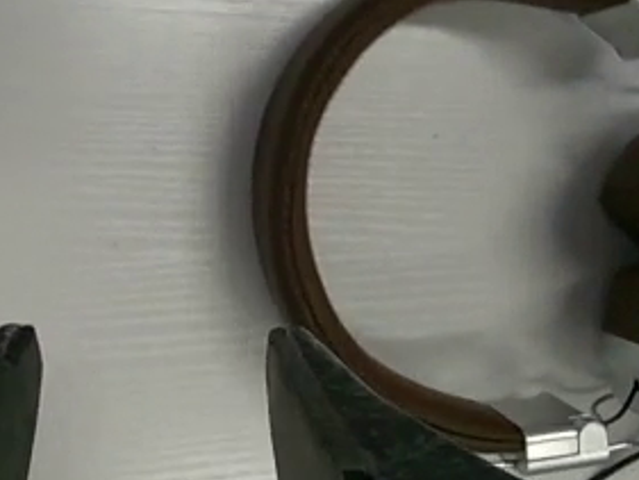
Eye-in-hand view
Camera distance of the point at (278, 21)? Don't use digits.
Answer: twenty-seven centimetres
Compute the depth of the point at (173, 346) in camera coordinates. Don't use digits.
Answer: twenty-seven centimetres
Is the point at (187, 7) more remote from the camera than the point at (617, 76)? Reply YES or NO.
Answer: NO
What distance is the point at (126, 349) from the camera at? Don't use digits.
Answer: twenty-six centimetres
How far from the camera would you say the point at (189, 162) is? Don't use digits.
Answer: twenty-six centimetres
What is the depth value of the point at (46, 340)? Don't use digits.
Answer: twenty-five centimetres
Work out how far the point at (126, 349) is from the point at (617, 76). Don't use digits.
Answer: eighteen centimetres
